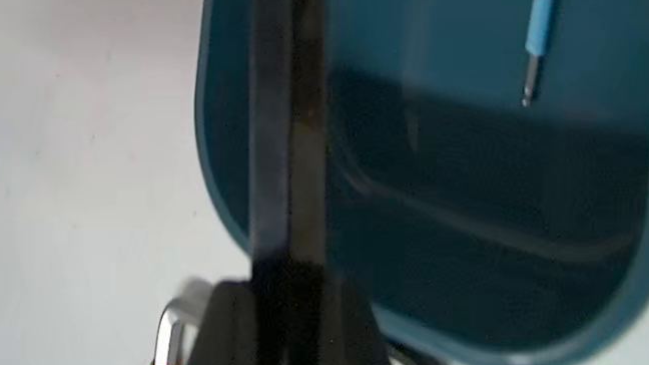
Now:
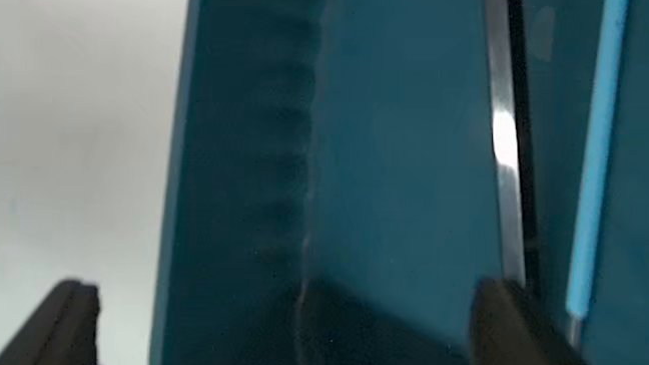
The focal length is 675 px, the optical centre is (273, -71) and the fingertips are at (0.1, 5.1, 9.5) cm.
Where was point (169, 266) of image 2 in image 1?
[208, 27]
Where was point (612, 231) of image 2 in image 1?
out of view
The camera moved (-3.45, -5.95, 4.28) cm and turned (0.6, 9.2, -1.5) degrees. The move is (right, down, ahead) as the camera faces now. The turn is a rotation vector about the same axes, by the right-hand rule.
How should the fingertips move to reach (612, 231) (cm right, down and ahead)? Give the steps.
In image 1: out of view, so can't triangulate
Estimated depth ≈ 19.3 cm
Right of the camera ≈ 9.7 cm
Down from the camera ≈ 8.0 cm
From the fingertips = (right, down, depth) - fingertips = (9.7, 8.0, 19.3) - (0.1, 5.1, 9.5) = (9.6, 2.9, 9.8) cm
Would the fingertips close on that exact spot? no
